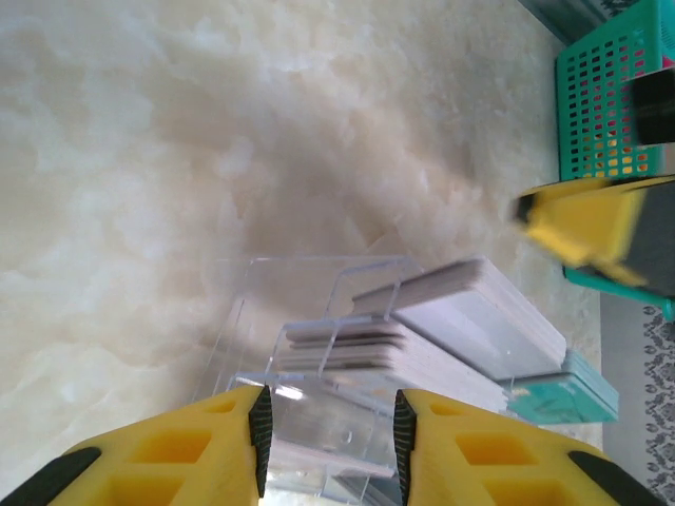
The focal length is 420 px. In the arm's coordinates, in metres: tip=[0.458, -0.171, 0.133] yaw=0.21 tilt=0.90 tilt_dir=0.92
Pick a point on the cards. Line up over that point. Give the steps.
Cards: pixel (464, 316)
Going straight down, the gripper lands at: (146, 350)
Gap right in the image: about 0.065 m
Gap up in the image: about 0.018 m
Image right, in the arm's axes = (cos(yaw), sin(yaw)) = (cos(0.21), sin(0.21)) = (0.978, 0.208)
Image up, in the arm's axes = (-sin(yaw), cos(yaw)) = (-0.208, 0.978)
Move = gap right * image right + gap up * image up = 0.065 * (0.978, 0.208) + 0.018 * (-0.208, 0.978) = (0.060, 0.031) m
Target = tip + move = (0.458, -0.171) + (0.060, 0.031) = (0.518, -0.140) m
Distance to move = sqrt(0.060^2 + 0.031^2) = 0.068 m
Already lined up (within 0.02 m)? 0.068 >= 0.02, so no
